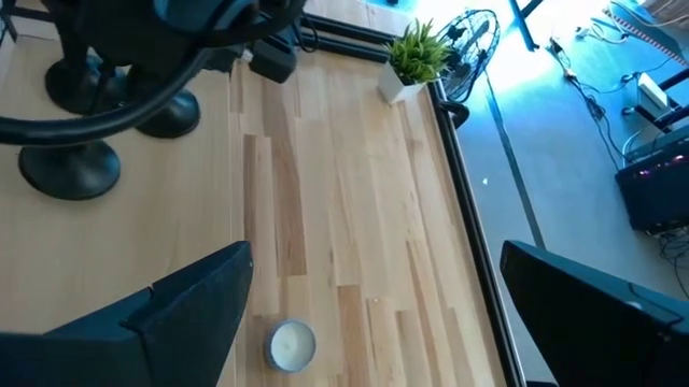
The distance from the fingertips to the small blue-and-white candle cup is 384 mm.
